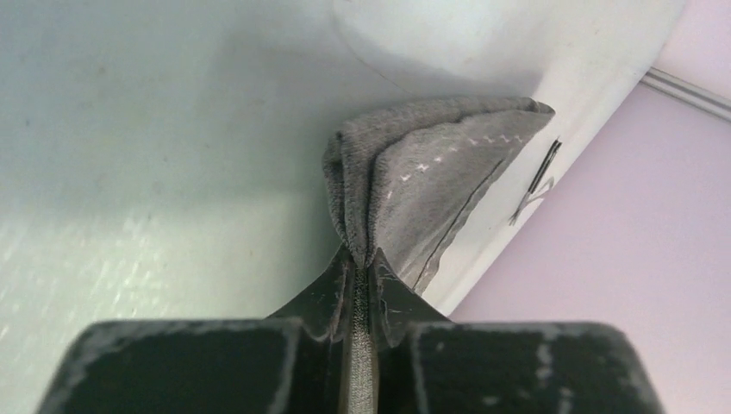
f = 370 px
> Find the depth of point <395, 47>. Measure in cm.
13.6 centimetres.
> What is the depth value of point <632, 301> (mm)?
791 millimetres.
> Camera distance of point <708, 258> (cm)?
74.0 centimetres.
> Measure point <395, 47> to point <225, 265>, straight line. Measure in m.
0.104 metres.
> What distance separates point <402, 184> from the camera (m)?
0.167 metres.
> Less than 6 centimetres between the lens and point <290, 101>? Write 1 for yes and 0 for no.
0
